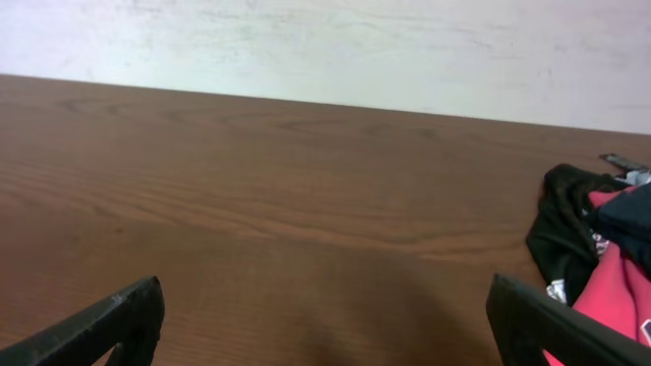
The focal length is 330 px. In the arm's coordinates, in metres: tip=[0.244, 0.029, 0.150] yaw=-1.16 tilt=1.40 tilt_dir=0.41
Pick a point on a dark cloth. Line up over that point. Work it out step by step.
Dark cloth: pixel (559, 238)
Going straight down, the gripper lands: below the picture
Gap right in the picture: about 0.244 m
Gap up in the picture: about 0.187 m
Picture right, in the arm's axes = (cos(yaw), sin(yaw)) = (cos(-1.16), sin(-1.16)) = (0.399, -0.917)
Picture up, in the arm's axes = (-sin(yaw), cos(yaw)) = (0.917, 0.399)
Move = gap right * picture right + gap up * picture up = 0.244 * (0.399, -0.917) + 0.187 * (0.917, 0.399) = (0.269, -0.149) m
New position = tip + move = (0.244, 0.029) + (0.269, -0.149) = (0.513, -0.120) m
Length of the move = sqrt(0.269^2 + (-0.149)^2) = 0.308 m
Lined up to begin with (within 0.02 m)? 0.308 >= 0.02, so no
